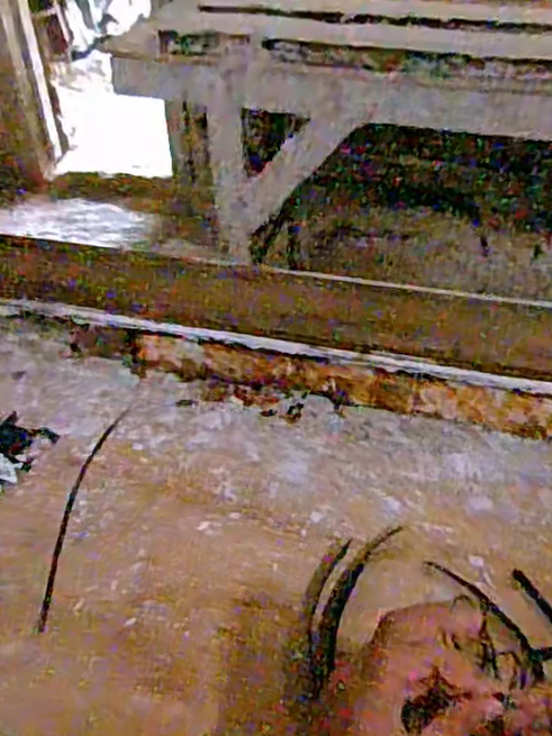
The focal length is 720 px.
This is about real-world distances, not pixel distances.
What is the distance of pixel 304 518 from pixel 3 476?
0.238m

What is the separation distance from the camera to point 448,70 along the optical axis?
4.724ft

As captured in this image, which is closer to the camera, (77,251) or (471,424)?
(471,424)

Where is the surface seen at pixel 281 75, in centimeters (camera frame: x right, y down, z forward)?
(0.9, -58.2, 152.1)

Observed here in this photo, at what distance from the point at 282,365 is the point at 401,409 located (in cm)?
11.1

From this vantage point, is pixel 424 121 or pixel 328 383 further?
pixel 424 121

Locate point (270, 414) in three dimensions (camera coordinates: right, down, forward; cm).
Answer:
(-0.5, 4.3, 64.6)

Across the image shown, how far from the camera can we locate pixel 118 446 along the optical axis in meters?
0.611

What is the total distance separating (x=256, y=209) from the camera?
1.666 meters

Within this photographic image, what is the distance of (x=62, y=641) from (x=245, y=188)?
52.30 inches

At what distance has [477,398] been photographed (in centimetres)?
60.9

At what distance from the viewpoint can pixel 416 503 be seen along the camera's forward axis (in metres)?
0.560

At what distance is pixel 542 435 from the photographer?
60.1 cm

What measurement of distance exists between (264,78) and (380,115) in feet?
0.811

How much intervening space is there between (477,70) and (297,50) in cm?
34.9

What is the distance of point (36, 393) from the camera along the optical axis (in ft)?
2.198

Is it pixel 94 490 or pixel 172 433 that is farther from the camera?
pixel 172 433

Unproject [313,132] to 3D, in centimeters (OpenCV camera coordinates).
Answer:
(7.5, -48.3, 155.8)

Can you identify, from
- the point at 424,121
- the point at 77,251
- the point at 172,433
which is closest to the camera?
the point at 172,433

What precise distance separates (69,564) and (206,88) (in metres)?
1.293

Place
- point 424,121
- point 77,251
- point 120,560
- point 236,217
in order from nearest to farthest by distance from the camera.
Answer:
point 120,560 → point 77,251 → point 424,121 → point 236,217

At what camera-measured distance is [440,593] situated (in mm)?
485

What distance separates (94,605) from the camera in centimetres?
48.0
